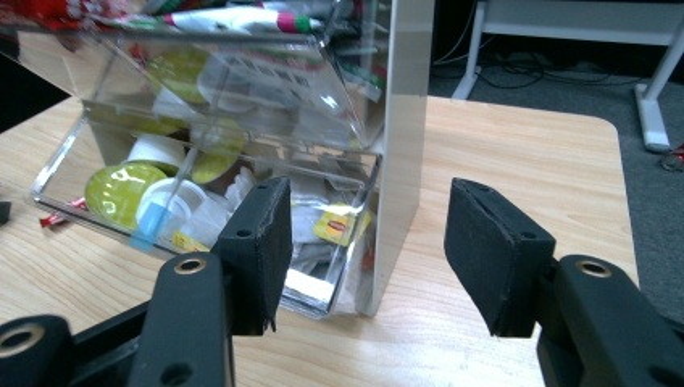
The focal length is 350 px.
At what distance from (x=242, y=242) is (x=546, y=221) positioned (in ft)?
1.002

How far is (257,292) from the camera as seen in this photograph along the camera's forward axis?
7.5 cm

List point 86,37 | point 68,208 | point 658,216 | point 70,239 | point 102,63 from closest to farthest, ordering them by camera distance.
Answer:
point 86,37, point 102,63, point 68,208, point 70,239, point 658,216

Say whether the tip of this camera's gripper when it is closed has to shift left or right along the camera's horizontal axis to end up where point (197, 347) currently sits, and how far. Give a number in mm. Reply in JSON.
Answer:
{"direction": "left", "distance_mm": 29}

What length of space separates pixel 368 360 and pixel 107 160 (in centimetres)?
27.3

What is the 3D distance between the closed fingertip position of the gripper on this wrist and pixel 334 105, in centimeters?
7.2

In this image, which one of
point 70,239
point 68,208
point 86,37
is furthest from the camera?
point 70,239

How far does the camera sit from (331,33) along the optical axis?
0.131m

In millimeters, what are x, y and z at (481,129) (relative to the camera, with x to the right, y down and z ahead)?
(163, -74, 407)

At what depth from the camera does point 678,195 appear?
1.112 m

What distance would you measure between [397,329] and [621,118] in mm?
1678

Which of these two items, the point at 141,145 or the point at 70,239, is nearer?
the point at 141,145

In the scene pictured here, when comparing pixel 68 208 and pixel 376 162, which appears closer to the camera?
pixel 376 162

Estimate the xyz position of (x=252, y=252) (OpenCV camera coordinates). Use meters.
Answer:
(-0.018, 0.012, 0.072)

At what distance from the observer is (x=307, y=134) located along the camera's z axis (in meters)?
0.205

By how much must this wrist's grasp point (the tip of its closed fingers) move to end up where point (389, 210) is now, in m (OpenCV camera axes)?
(0.022, 0.005, 0.114)

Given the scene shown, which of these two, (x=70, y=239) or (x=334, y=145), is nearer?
(x=334, y=145)

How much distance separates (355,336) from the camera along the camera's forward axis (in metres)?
0.250

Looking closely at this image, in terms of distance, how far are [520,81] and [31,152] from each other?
1.883m

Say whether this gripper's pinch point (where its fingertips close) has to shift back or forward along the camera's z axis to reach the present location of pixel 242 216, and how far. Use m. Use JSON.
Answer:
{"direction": "back", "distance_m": 0.032}

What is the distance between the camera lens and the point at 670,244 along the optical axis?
997mm

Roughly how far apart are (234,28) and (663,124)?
1808mm

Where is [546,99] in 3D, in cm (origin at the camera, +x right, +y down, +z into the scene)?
(94.0, -43.2, 160.1)

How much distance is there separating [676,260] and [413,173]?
44.23 inches

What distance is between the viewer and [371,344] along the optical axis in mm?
244

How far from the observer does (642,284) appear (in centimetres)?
92.3

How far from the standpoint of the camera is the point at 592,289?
0.201 feet
